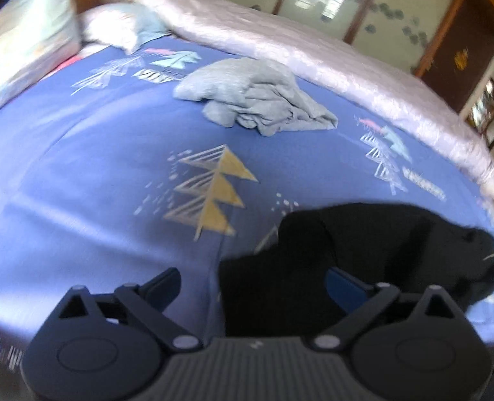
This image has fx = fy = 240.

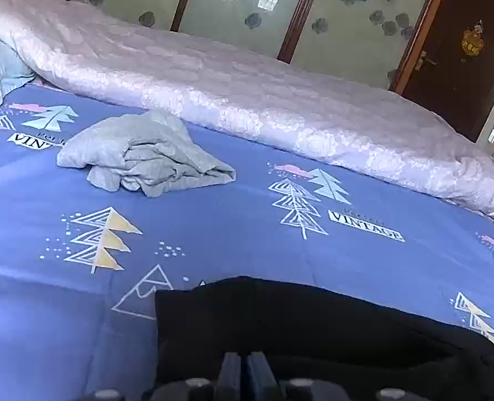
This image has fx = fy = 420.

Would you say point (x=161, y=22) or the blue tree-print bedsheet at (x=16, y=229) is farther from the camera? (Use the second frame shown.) point (x=161, y=22)
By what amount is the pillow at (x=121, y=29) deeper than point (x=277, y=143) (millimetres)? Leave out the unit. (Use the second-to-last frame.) 108
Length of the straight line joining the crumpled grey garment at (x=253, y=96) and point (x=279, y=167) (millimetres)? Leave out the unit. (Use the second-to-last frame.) 104
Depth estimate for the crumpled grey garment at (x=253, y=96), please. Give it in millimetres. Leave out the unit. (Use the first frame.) 302
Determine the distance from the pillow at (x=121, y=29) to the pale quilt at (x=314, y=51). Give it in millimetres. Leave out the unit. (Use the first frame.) 626
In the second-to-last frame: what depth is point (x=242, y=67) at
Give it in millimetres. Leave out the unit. 330
